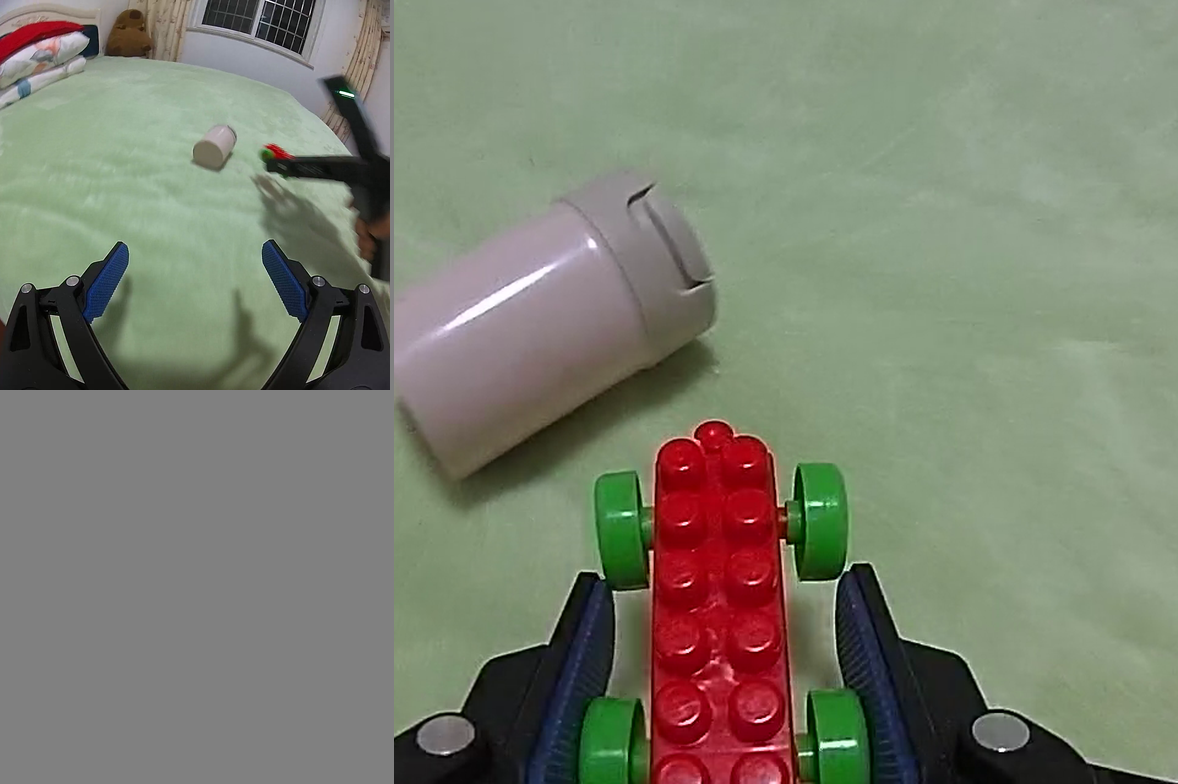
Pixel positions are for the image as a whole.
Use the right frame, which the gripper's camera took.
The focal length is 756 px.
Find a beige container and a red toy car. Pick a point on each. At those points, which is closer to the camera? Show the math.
Beige container: at (538, 334), depth ≈ 15.6 cm
Red toy car: at (722, 647), depth ≈ 9.9 cm
Comparison: 9.9 < 15.6
Closer: red toy car
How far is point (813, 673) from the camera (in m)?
0.148
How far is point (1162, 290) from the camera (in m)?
0.210
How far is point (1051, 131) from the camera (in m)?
0.259
